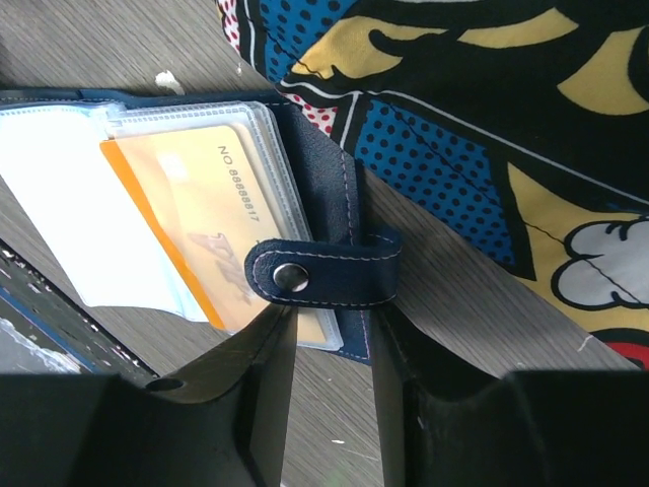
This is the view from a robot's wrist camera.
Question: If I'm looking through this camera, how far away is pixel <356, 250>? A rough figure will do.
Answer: The depth is 12 centimeters.

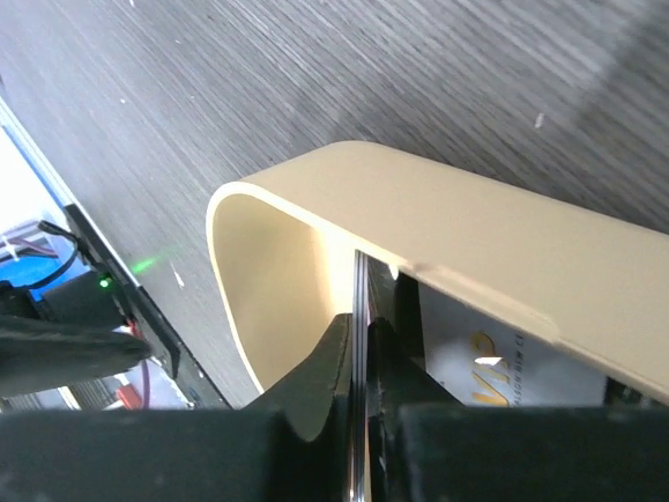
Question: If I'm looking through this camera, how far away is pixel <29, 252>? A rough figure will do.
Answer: The depth is 75 centimeters.

